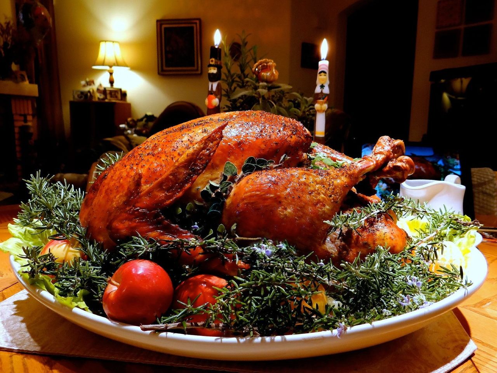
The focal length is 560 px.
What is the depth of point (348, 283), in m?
0.547
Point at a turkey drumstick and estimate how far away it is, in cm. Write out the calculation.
Location: (299, 200)
Opposite edges: (228, 226), (413, 168)
Apparent size = √((413 − 228)² + (226 − 168)²) = 194 px
Real size ≈ 22.0 cm
Distance = focal length × real size / apparent size = 560 × 22.0 / 194 = 63.5 cm
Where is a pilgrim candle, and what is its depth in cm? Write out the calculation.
Location: (321, 93)
Opposite edges: (320, 139), (324, 39)
Apparent size = √((324 − 320)² + (139 − 39)²) = 100 px
Real size ≈ 16.7 cm
Distance = focal length × real size / apparent size = 560 × 16.7 / 100 = 93.5 cm
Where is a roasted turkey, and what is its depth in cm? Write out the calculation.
Location: (253, 193)
Opposite edges: (94, 183), (405, 178)
Apparent size = √((405 − 94)² + (183 − 178)²) = 311 px
Real size ≈ 36.1 cm
Distance = focal length × real size / apparent size = 560 × 36.1 / 311 = 65.0 cm
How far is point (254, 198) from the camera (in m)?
0.625
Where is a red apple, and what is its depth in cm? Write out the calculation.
Location: (138, 293)
Opposite edges: (105, 312), (168, 275)
Apparent size = √((168 − 105)² + (312 − 275)²) = 73 px
Real size ≈ 7.0 cm
Distance = focal length × real size / apparent size = 560 × 7.0 / 73 = 53.7 cm
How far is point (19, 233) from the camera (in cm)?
73.5
